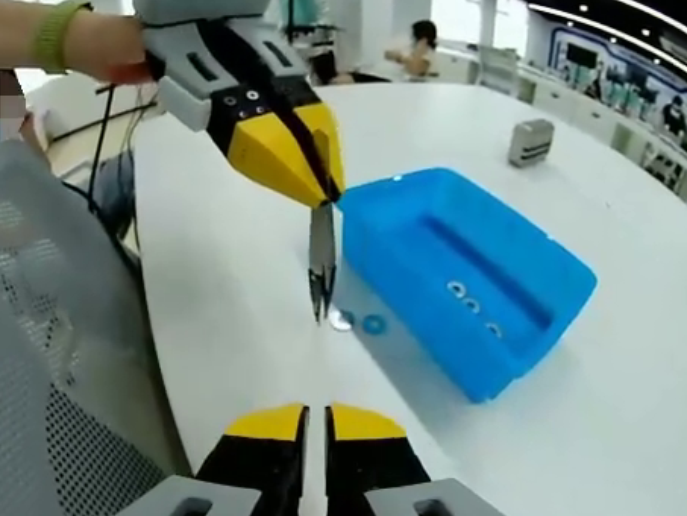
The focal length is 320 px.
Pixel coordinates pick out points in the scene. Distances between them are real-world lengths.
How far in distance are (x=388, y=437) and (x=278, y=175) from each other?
10.6 cm

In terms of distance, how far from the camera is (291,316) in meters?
0.206

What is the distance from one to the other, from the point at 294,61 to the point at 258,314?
0.158 m

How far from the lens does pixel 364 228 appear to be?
0.203 m

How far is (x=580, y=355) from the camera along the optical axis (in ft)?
0.609

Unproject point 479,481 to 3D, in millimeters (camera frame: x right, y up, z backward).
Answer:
(75, -117, -127)

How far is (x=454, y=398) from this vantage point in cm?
16.6

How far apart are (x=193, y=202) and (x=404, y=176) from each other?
0.211 metres

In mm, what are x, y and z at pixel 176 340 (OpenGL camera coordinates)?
(-106, -54, -181)

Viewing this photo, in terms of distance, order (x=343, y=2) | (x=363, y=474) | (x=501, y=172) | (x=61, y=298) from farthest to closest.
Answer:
(x=343, y=2) → (x=501, y=172) → (x=61, y=298) → (x=363, y=474)

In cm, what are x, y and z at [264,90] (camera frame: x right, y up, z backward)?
(-3.8, 8.4, -14.0)

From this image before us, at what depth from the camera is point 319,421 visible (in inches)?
6.05

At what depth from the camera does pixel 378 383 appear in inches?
6.82

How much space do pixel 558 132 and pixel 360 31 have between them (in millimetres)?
4380

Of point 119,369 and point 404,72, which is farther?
point 404,72

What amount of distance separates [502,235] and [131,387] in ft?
0.917

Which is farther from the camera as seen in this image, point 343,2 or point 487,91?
point 343,2

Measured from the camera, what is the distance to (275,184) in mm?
132

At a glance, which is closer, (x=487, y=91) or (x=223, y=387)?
(x=223, y=387)

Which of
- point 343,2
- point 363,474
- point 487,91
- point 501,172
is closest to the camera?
point 363,474

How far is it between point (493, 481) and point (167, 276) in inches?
10.25

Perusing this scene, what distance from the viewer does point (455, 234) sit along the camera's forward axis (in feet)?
0.889

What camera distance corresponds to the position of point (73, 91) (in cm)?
255.1
